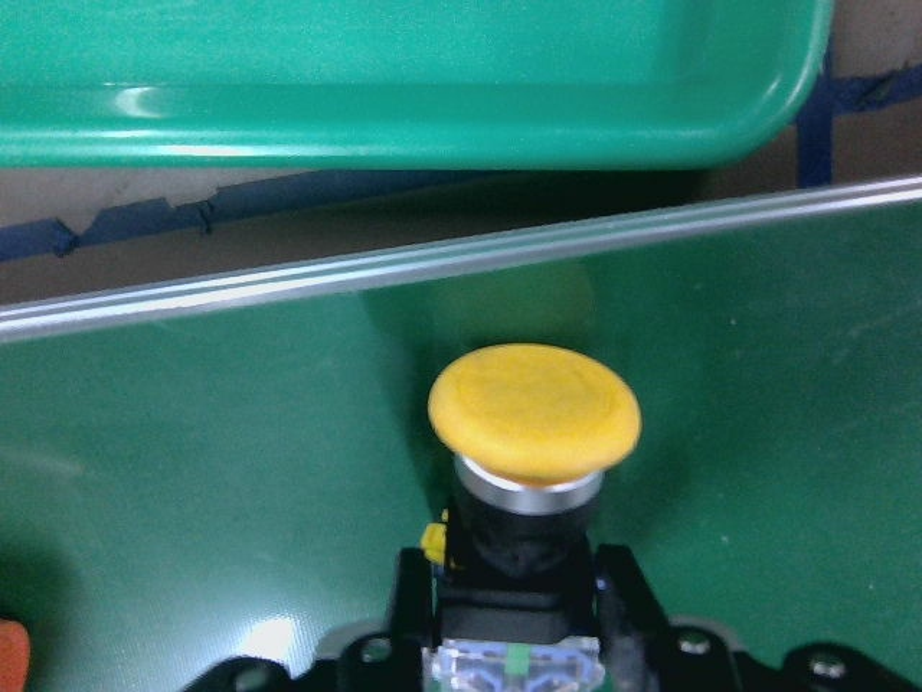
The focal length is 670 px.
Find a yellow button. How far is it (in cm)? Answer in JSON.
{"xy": [533, 411], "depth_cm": 12.6}
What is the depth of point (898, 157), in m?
0.20
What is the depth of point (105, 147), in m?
0.17
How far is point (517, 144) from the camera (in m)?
0.17
